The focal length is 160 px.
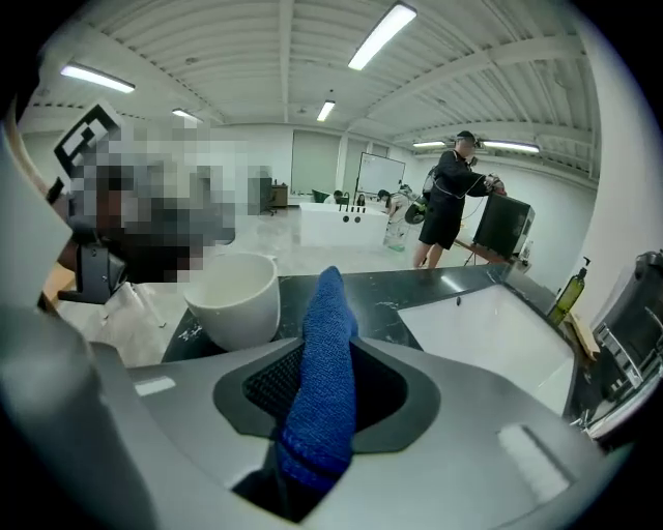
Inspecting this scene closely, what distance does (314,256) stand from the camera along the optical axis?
228.2 cm

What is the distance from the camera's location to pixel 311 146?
13.837 feet

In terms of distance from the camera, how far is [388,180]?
338.2 cm

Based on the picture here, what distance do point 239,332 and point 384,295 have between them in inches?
8.01

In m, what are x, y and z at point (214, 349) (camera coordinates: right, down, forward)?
(-0.124, 0.094, 0.131)

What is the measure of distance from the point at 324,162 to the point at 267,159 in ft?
5.88

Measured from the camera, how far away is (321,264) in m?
2.10

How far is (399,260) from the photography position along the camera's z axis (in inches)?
94.00

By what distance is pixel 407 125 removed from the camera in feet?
10.27

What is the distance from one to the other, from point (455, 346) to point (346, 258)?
214.7 cm

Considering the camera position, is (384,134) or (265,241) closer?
(265,241)

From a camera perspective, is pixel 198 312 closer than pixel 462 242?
Yes

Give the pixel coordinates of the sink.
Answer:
(497, 331)

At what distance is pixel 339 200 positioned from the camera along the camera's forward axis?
413.0 cm

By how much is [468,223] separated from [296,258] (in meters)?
4.62

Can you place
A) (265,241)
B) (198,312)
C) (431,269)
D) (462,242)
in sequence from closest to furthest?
(198,312) → (431,269) → (462,242) → (265,241)

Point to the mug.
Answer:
(235, 298)

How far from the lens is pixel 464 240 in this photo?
1.19 meters

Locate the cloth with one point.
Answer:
(322,394)

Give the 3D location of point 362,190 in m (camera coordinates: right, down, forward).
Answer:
(0.718, -1.637, 3.414)
